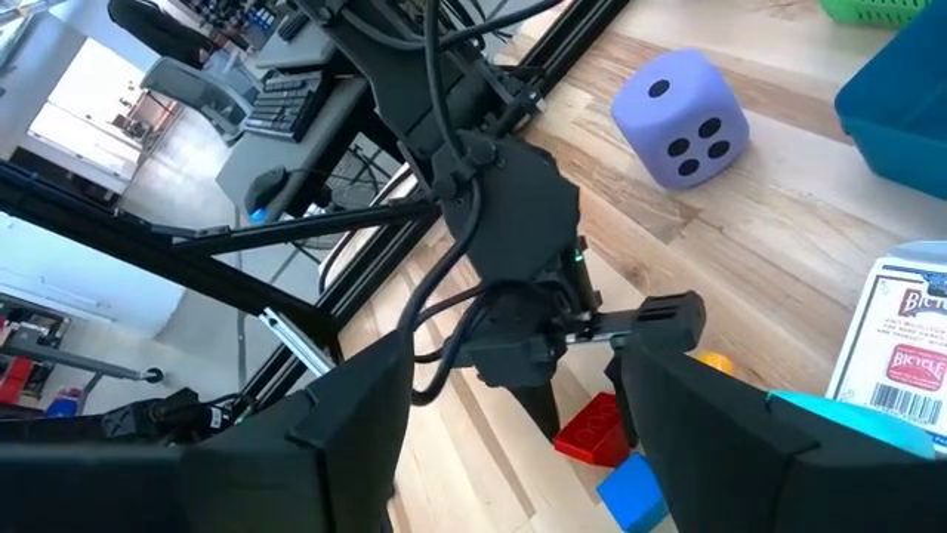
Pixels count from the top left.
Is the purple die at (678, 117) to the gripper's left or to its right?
right
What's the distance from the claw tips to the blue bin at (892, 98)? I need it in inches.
13.7 in
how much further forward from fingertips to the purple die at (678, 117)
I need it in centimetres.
27.4 cm
